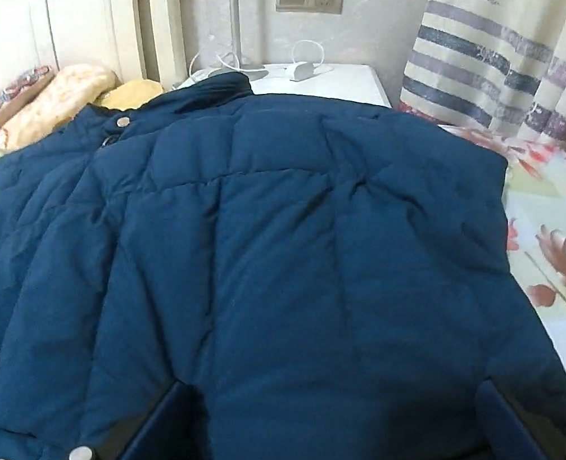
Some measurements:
what is distance between the spot at pixel 307,254 and the white nightstand at pixel 324,80
Answer:
~754 millimetres.
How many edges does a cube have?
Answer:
A cube has twelve edges.
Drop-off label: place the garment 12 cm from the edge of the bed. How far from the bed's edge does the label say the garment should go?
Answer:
12 cm
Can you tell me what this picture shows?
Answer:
A dark blue quilted garment is spread out on a bed with floral bedding, with a white surface and a striped curtain behind it.
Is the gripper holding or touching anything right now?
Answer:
The dark gripper tips at the bottom edge appear to be touching the blue quilted garment.
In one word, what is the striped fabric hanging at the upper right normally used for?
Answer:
Shading
How do the spot at 419,177 and the striped curtain at pixel 531,57 compare, which is closer to the camera?
Answer:
The spot at 419,177.
